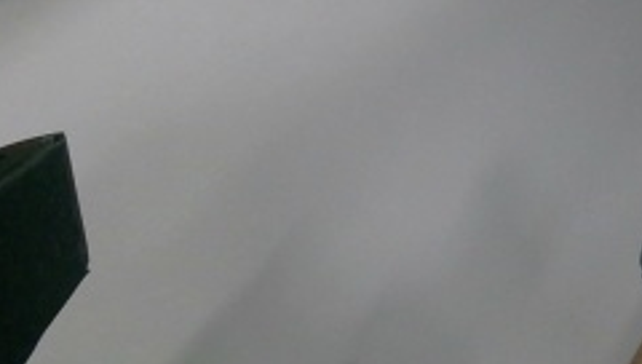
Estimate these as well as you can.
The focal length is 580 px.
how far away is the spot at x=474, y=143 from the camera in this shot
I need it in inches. 6.1 in
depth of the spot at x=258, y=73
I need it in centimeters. 16.9 cm
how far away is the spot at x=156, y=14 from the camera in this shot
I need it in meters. 0.183 m
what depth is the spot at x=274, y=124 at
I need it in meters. 0.160 m
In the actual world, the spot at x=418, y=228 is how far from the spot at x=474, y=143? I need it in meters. 0.030 m
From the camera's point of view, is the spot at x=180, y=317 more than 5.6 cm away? yep
